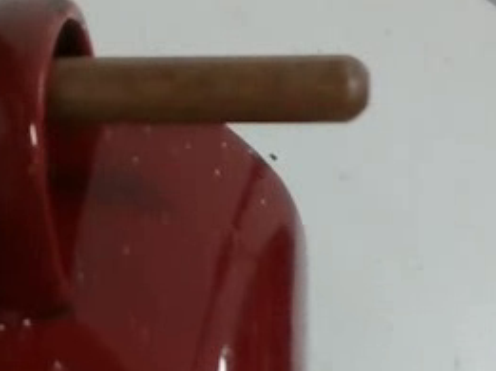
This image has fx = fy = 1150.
- longest extent of the low peg located at (206, 92): 44 millimeters.
- the low peg located at (206, 92) depth value: 161 millimeters.
